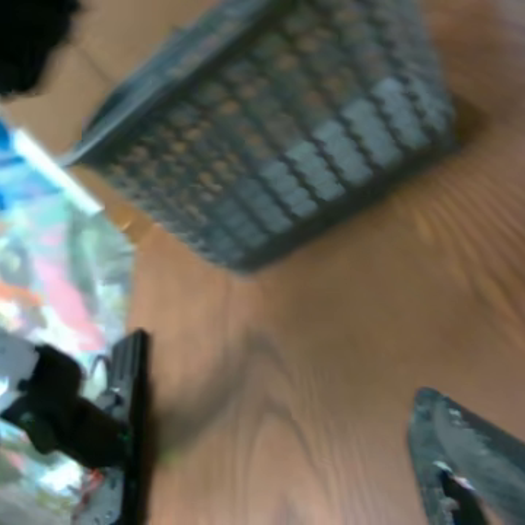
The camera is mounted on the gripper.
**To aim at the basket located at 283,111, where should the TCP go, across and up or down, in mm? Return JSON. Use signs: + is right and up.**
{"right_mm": 89, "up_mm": 9}

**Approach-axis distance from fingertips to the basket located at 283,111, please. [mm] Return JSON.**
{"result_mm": 434}

